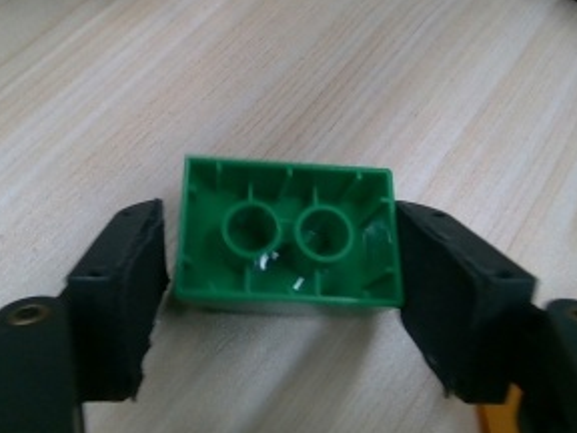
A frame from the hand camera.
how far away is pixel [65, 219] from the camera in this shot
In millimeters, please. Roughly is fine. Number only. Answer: 112
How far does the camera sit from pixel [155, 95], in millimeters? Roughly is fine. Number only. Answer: 130
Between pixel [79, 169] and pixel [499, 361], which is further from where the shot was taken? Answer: pixel [79, 169]
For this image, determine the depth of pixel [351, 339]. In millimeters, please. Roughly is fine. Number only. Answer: 114
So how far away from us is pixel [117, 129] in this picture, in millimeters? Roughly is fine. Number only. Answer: 124
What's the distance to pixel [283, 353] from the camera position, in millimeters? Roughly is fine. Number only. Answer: 110
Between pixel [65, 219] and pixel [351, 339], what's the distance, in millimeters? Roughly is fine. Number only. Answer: 83
